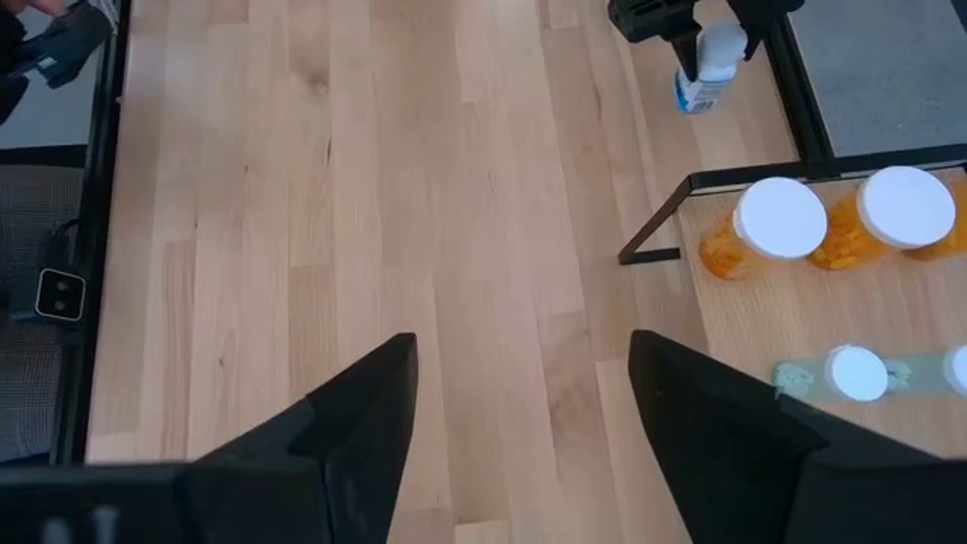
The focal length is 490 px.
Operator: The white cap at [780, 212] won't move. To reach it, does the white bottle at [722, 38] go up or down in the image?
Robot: Down.
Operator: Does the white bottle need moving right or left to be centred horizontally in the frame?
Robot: Left.
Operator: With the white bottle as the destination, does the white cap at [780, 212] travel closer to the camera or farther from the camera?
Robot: Farther.
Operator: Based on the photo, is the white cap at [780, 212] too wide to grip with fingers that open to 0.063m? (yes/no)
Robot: No.
